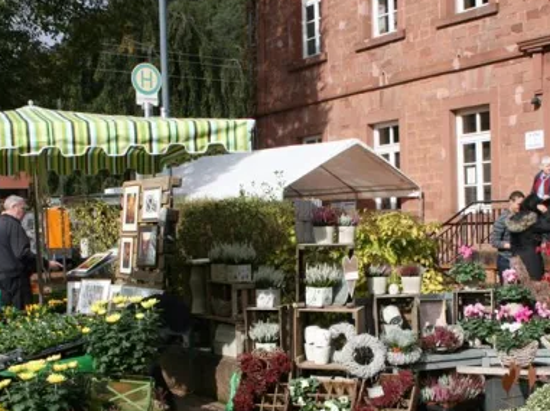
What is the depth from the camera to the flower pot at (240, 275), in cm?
903.9
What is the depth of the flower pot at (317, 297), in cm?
848.4
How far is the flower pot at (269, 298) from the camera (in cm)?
882.8
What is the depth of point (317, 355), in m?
8.37
